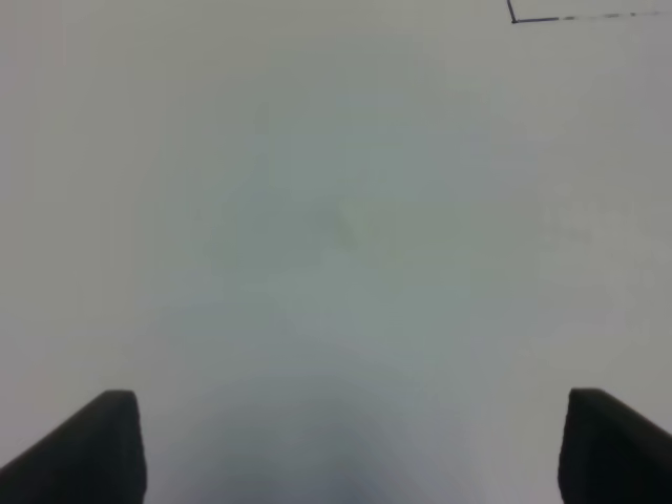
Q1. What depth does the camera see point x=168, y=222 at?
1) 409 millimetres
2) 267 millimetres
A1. 1) 409 millimetres

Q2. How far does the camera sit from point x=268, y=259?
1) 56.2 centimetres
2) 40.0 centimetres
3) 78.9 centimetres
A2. 2) 40.0 centimetres

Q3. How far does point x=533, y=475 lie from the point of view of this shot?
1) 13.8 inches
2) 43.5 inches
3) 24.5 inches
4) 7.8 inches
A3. 1) 13.8 inches

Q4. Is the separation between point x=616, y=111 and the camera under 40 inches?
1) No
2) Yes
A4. 2) Yes

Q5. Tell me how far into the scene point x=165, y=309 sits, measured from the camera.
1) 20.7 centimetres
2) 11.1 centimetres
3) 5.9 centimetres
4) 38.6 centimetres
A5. 4) 38.6 centimetres

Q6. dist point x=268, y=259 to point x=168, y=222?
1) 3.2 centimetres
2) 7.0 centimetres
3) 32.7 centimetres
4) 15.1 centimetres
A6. 2) 7.0 centimetres

